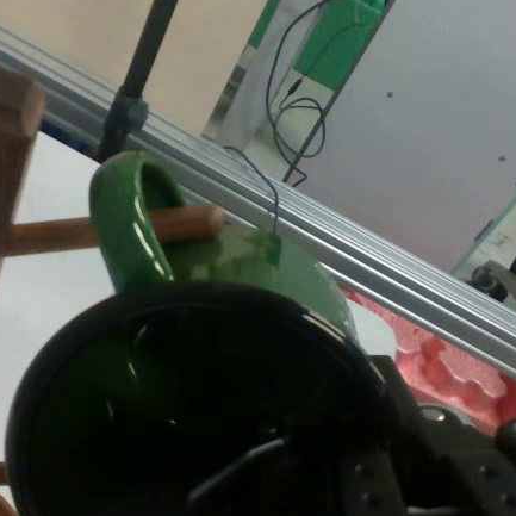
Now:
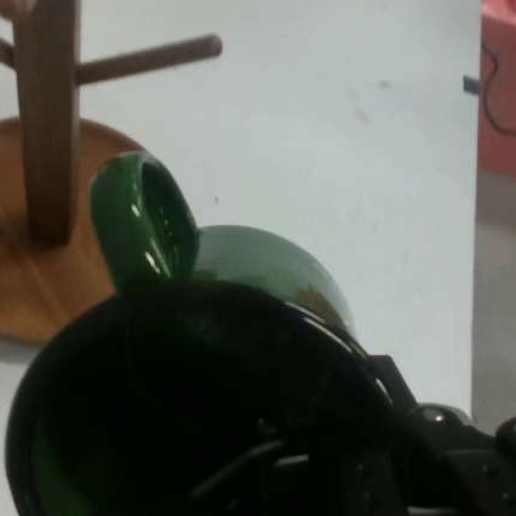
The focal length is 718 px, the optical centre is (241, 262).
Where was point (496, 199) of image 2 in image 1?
out of view
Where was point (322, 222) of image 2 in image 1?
out of view
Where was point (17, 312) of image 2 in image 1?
out of view
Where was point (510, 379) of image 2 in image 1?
out of view
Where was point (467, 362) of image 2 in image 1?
out of view
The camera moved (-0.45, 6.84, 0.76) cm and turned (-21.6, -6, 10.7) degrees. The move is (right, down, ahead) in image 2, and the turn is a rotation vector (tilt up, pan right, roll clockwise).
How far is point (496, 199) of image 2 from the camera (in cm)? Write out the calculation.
Same point in image 1: out of view, so can't triangulate
Estimated depth ≈ 138.6 cm
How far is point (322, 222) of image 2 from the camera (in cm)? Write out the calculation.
Same point in image 1: out of view, so can't triangulate
Estimated depth ≈ 47.1 cm
